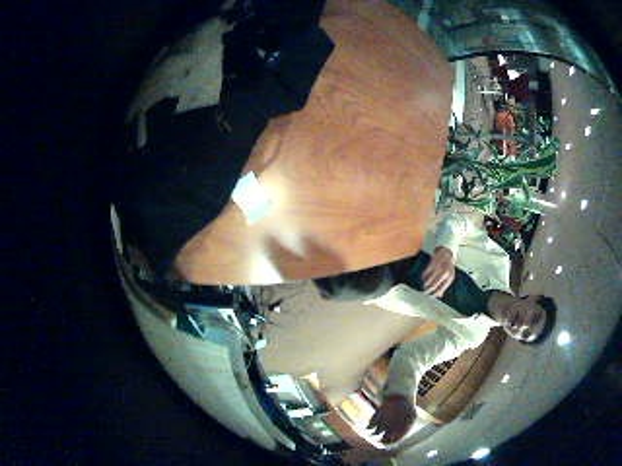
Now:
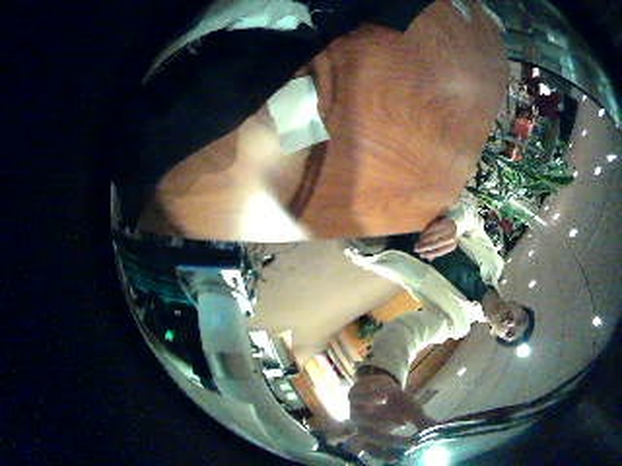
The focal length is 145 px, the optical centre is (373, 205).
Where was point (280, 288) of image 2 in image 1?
[296, 331]
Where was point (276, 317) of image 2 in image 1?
[297, 360]
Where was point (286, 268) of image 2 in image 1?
[297, 312]
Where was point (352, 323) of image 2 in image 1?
[381, 357]
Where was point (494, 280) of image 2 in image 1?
[500, 289]
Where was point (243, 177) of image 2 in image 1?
[212, 244]
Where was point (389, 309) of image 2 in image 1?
[418, 336]
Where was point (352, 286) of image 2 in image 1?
[371, 320]
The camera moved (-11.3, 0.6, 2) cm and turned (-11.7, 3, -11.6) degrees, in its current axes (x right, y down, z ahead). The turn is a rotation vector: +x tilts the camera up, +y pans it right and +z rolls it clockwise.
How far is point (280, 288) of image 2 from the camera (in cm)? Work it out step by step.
Same point in image 1: (296, 331)
Lens distortion: too large to triangulate
Estimated depth ~ 124.9 cm
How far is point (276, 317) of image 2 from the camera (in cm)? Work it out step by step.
Same point in image 1: (297, 360)
Lens distortion: too large to triangulate
Estimated depth ~ 147.6 cm
